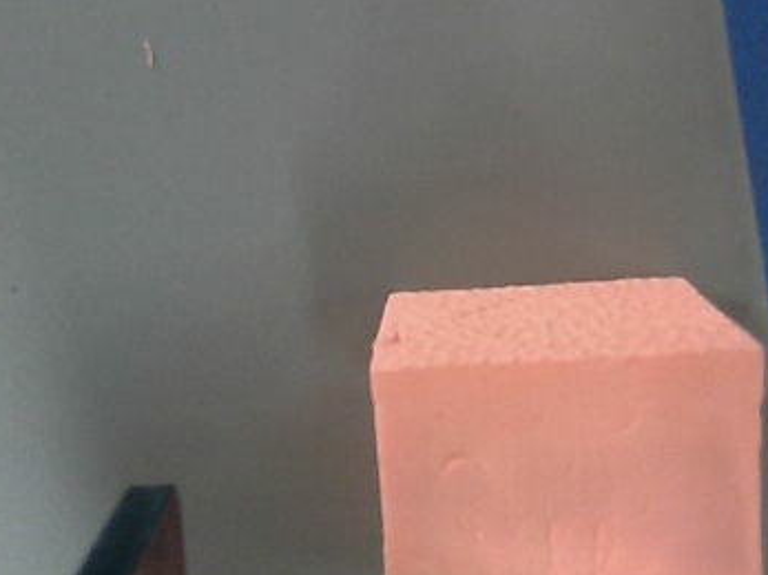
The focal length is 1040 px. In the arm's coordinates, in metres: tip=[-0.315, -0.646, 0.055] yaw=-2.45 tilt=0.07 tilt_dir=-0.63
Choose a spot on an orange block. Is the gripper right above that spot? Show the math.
Orange block: at (569, 518)
Spot straight below the gripper: (491, 511)
Gap right in the picture ~ 0.011 m
Gap up in the picture ~ 0.000 m
Picture right, in the arm's axes = (cos(yaw), sin(yaw)) = (cos(-2.45), sin(-2.45)) = (-0.770, -0.638)
Picture up, in the arm's axes = (-sin(yaw), cos(yaw)) = (0.638, -0.770)
Move = gap right * picture right + gap up * picture up = 0.011 * (-0.770, -0.638) + 0.000 * (0.638, -0.770) = (-0.008, -0.007) m
Goal = tip + move = (-0.315, -0.646) + (-0.008, -0.007) = (-0.323, -0.653) m
Length of the move = sqrt((-0.008)**2 + (-0.007)**2) = 0.011 m
Lined up (within 0.02 m)? 0.011 < 0.02, so yes
